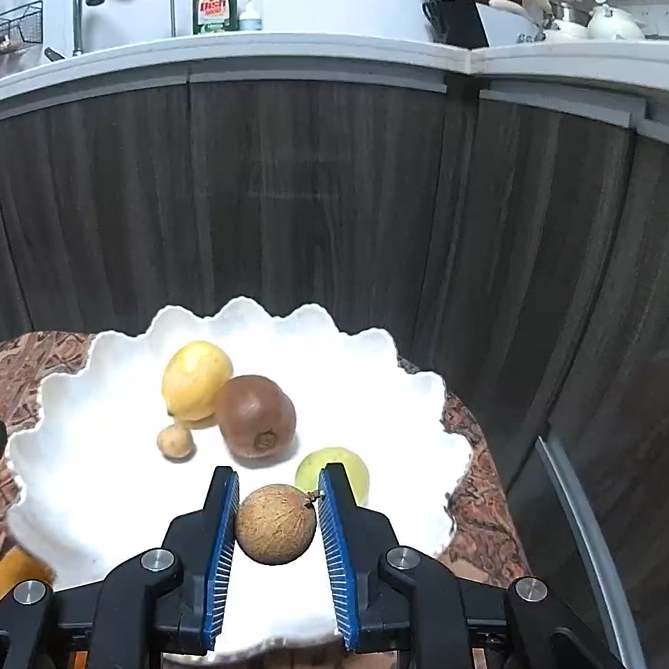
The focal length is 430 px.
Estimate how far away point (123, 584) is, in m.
0.065
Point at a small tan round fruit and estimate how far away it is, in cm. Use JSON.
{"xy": [276, 518], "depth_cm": 10.2}
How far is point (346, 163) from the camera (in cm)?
61.4
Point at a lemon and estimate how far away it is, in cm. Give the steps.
Pixel: (194, 373)
Edge pixels: (175, 417), (213, 344)
Span in pixels = √((213 − 175)² + (417 − 344)²) = 82 px
Physical span ≈ 6.2 cm
Distance from the camera = focal length × physical span / span in pixels = 430 × 6.2 / 82 = 32.5 cm
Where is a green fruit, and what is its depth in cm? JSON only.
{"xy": [307, 471], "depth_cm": 25.1}
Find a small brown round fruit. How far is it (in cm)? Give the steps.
Pixel: (257, 418)
Edge pixels: (240, 376), (271, 455)
Span in pixels = √((271 − 240)² + (455 − 376)²) = 85 px
Physical span ≈ 5.8 cm
Distance from the camera = focal length × physical span / span in pixels = 430 × 5.8 / 85 = 29.3 cm
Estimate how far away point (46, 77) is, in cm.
50.7
